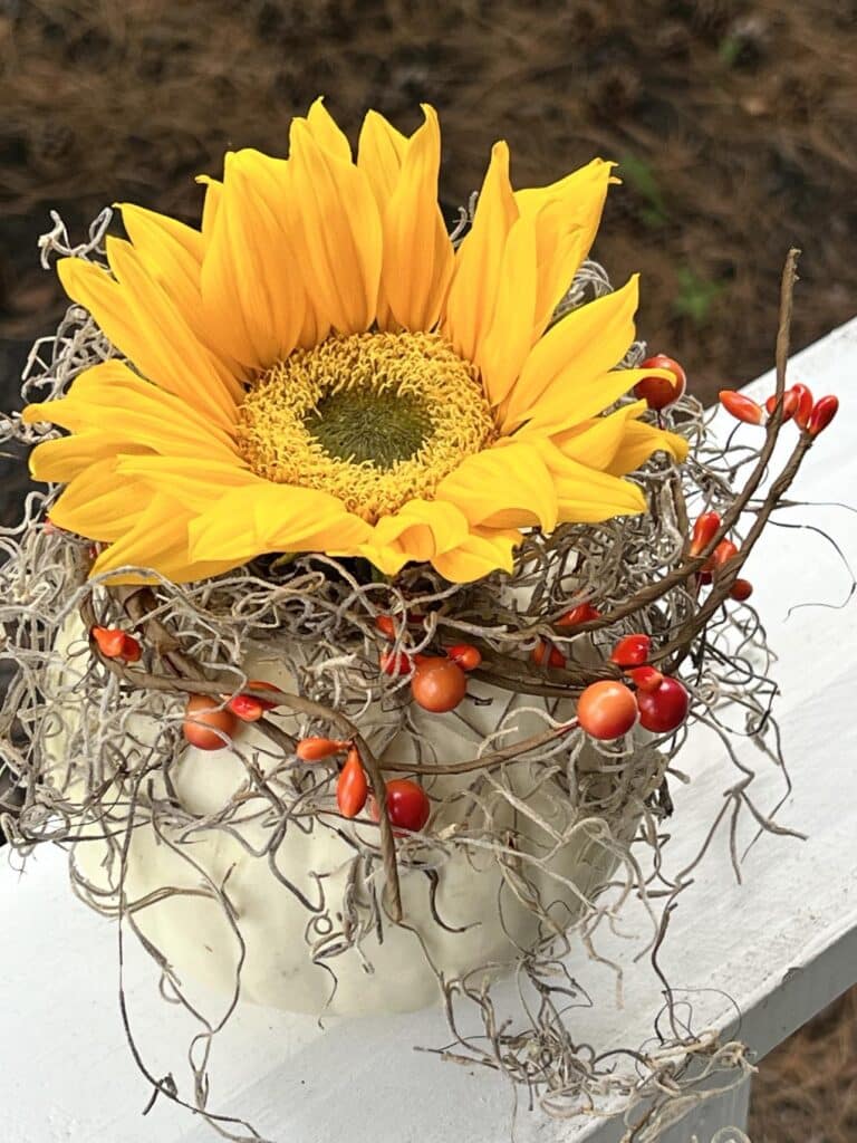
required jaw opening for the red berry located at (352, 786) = 0.5 cm
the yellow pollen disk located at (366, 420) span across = 4.6 cm
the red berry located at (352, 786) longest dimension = 1.2 cm
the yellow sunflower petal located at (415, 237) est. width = 1.3 cm
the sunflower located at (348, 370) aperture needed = 10.9 cm
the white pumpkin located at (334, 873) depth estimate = 43.5 cm
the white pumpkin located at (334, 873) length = 10.0 cm
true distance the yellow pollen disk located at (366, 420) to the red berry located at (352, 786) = 7.0 cm
